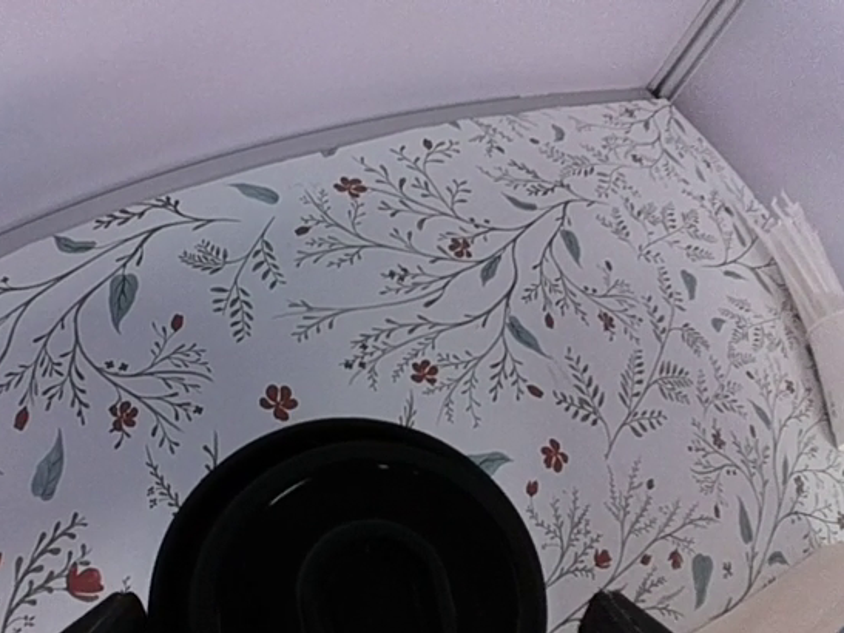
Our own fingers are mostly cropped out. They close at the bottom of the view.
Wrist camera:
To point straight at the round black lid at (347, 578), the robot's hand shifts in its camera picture up.
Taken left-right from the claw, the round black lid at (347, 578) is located 0.3 cm left.
